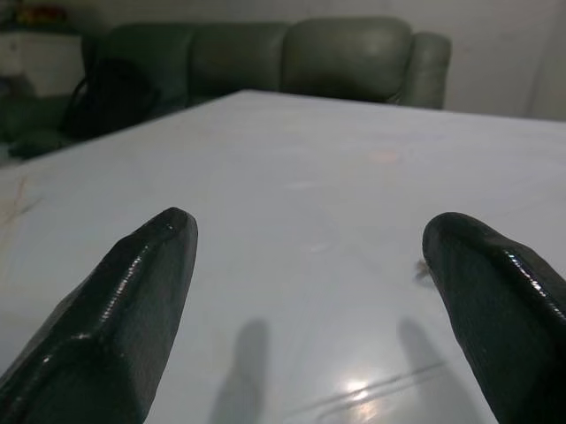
[request] Quick one: depth of the spot at (157,233)?
1. 5.7 in
2. 1.7 in
3. 3.1 in
4. 0.9 in
[reply] 3.
[request] Estimate the camera's range to the spot at (296,245).
1. 15.3 in
2. 10.2 in
[reply] 2.
[request] distance the spot at (135,177) and the spot at (253,236)
1. 6.8 in
2. 14.5 in
3. 30.8 in
[reply] 1.
[request] does the spot at (63,185) sit further than 20 in away from the lens
1. No
2. Yes
[reply] 1.
[request] The spot at (265,291) or the spot at (253,236): which one is nearer the camera?
1. the spot at (253,236)
2. the spot at (265,291)
[reply] 2.
